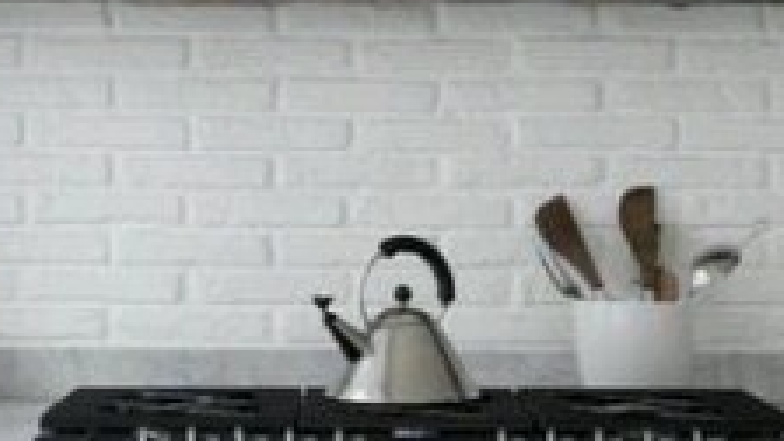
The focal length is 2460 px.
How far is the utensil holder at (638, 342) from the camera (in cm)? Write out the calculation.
Edges: (571, 342), (693, 342)
True size across the view ≈ 18.5 cm
Apparent size = 693 − 571 = 122 px
Depth = focal length × true size ÷ apparent size = 2460 × 18.5 ÷ 122 = 373.0 cm
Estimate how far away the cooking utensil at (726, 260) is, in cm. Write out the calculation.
Edges: (688, 274), (765, 234)
True size across the view ≈ 13.3 cm
Apparent size = √((765 − 688)² + (274 − 234)²) = 87 px
Depth = focal length × true size ÷ apparent size = 2460 × 13.3 ÷ 87 = 376.1 cm
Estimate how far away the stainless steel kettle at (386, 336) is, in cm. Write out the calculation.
Edges: (395, 233), (394, 405)
True size across the view ≈ 24.2 cm
Apparent size = √((395 − 394)² + (405 − 233)²) = 172 px
Depth = focal length × true size ÷ apparent size = 2460 × 24.2 ÷ 172 = 346.1 cm
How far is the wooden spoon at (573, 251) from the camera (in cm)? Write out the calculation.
Edges: (551, 196), (594, 297)
True size across the view ≈ 17.3 cm
Apparent size = √((594 − 551)² + (297 − 196)²) = 110 px
Depth = focal length × true size ÷ apparent size = 2460 × 17.3 ÷ 110 = 386.9 cm
